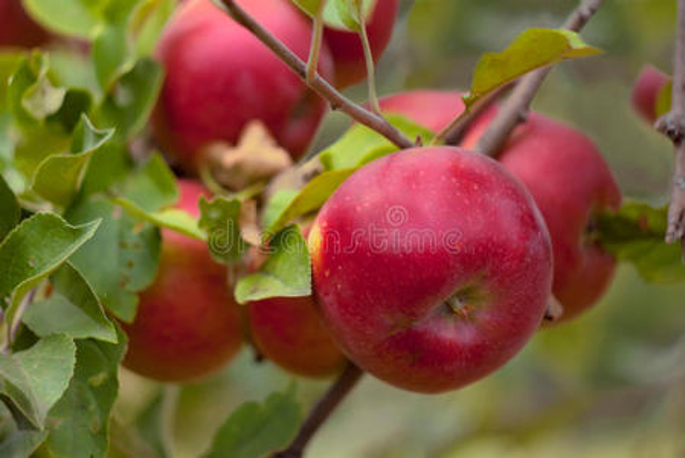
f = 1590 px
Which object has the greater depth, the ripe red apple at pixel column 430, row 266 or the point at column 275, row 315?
point at column 275, row 315

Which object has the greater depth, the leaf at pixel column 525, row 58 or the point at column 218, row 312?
point at column 218, row 312

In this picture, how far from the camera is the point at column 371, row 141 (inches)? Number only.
21.1

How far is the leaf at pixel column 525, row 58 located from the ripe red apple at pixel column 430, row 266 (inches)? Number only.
2.9

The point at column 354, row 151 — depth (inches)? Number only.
21.1

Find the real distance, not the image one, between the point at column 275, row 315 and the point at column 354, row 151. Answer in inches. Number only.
2.6

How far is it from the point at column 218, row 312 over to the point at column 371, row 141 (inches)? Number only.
3.7

